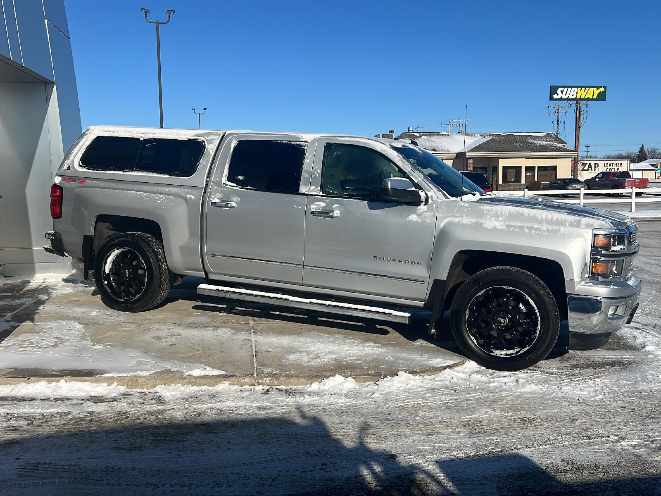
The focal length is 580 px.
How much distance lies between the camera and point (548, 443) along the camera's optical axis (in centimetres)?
372

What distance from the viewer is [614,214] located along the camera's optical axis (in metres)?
5.40

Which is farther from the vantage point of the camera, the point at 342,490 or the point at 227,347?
the point at 227,347

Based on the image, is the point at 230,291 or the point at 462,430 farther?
the point at 230,291

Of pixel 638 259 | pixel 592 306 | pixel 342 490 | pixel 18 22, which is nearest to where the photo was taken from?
pixel 342 490

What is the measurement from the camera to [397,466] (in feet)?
11.1

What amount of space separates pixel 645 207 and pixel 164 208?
25.2m

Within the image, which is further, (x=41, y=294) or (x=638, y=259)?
(x=638, y=259)

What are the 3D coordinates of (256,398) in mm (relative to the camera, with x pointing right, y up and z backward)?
(-557, -1132, -4387)

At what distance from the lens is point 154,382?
4566 millimetres

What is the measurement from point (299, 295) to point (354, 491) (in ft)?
10.5

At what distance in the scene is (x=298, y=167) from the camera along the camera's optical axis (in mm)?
5898

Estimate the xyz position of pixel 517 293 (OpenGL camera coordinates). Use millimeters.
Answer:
(1603, -389, -5016)

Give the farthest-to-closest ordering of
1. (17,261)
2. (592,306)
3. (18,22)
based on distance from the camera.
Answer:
(17,261), (18,22), (592,306)

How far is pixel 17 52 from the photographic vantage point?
24.1ft

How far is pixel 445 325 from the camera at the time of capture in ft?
21.3

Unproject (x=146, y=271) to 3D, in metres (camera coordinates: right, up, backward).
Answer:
(-2.05, -0.26, -6.52)

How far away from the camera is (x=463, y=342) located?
5.20 m

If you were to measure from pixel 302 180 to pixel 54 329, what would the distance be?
9.71 ft

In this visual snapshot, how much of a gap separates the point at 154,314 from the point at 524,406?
4.20 m

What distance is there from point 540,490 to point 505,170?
47.4m

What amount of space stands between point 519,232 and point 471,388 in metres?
1.38

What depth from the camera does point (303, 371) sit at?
4.85 m
